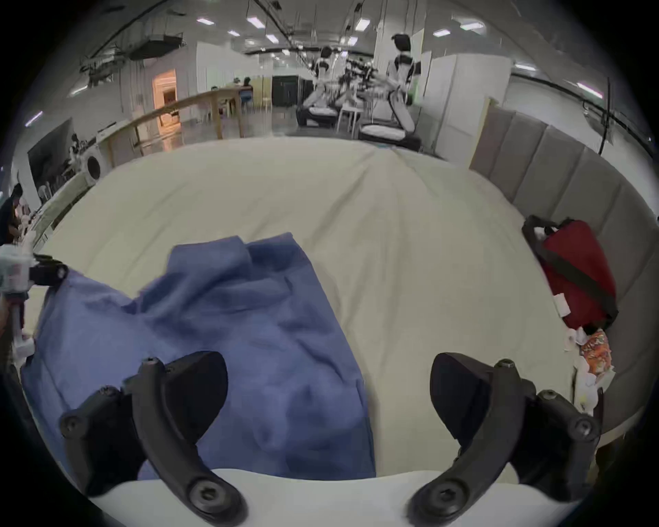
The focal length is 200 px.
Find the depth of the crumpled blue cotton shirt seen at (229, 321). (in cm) around 16.6 cm
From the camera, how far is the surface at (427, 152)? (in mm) around 2417 mm
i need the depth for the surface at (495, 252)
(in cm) around 27.6 cm
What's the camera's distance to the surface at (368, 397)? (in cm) around 13.3 cm
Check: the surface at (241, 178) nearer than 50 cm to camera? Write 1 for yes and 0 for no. 1
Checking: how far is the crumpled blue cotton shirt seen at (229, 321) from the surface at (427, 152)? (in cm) around 326.6 cm
